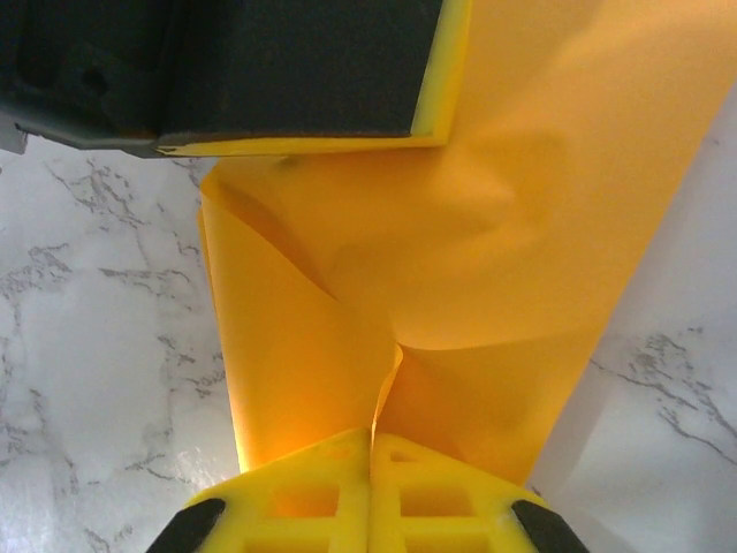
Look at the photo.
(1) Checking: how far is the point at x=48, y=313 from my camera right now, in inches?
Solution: 5
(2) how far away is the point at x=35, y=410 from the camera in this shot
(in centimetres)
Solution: 12
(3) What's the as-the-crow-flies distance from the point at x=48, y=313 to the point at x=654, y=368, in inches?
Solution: 6
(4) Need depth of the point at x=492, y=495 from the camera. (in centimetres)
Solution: 6
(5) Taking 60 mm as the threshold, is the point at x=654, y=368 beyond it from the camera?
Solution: Yes
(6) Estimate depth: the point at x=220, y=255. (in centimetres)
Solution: 11
